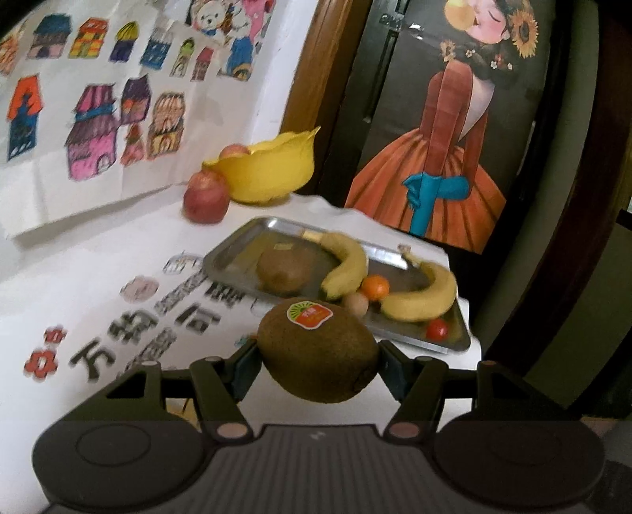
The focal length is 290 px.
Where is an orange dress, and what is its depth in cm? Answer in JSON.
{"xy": [464, 223], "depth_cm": 96.9}
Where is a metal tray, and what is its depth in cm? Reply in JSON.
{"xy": [231, 265], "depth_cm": 32.1}
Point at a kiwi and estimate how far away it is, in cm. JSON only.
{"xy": [328, 363], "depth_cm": 11.8}
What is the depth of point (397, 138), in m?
0.816
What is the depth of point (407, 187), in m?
0.897
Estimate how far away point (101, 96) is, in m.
0.213
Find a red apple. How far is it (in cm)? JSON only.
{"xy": [207, 199], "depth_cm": 37.2}
